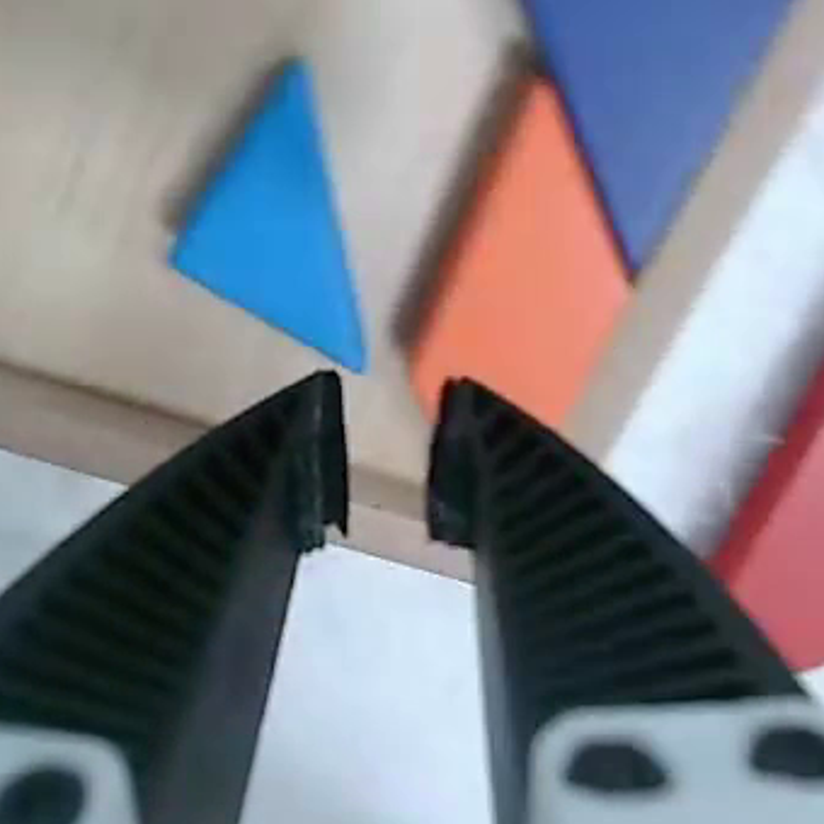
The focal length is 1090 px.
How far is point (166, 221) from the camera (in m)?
0.158
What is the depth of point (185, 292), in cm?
16.3
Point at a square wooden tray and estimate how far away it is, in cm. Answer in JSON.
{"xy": [66, 49], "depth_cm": 14.6}
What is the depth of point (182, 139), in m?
0.152
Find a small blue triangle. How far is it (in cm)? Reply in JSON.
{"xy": [260, 243], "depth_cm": 15.1}
